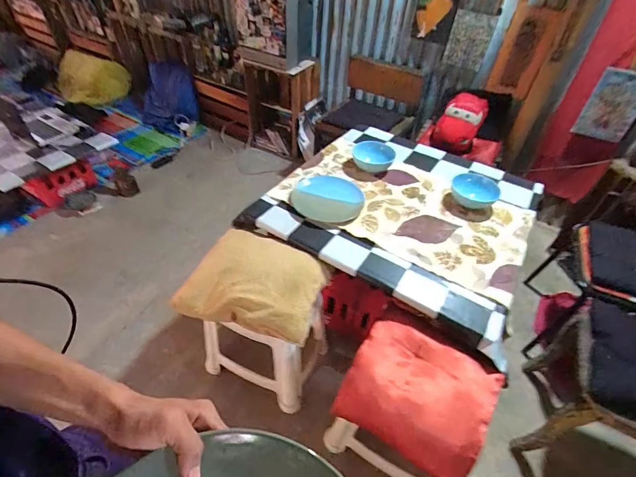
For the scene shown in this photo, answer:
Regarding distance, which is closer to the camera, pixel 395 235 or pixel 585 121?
pixel 395 235

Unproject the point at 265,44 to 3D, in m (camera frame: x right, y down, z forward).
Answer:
(-0.264, -0.975, 1.738)

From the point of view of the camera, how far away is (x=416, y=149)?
1.526 metres

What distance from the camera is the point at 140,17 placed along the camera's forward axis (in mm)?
2006

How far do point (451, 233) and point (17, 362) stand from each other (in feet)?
3.621

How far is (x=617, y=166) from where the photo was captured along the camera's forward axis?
4.733 ft

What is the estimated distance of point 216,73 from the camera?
209.0cm

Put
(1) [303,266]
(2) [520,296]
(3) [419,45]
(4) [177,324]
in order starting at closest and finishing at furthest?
(1) [303,266]
(4) [177,324]
(2) [520,296]
(3) [419,45]

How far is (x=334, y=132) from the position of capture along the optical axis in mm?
1909

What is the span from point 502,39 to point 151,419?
2138 mm

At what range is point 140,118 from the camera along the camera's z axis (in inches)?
89.65

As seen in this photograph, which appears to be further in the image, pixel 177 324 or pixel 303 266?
pixel 177 324

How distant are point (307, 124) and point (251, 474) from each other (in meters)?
1.994

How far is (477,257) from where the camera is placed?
1078 millimetres

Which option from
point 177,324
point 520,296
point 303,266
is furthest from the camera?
point 520,296

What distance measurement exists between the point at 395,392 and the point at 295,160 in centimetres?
172.9

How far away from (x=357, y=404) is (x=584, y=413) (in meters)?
0.606

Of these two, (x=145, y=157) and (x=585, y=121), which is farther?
(x=145, y=157)

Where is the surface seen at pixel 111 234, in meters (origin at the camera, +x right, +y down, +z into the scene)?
(-1.070, -0.021, 1.794)

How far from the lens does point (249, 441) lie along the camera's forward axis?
11.98 inches

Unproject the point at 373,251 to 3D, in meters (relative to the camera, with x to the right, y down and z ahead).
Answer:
(0.177, 0.041, 1.096)

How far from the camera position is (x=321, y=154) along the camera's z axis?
146.2 cm

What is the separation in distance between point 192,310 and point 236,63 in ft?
5.095
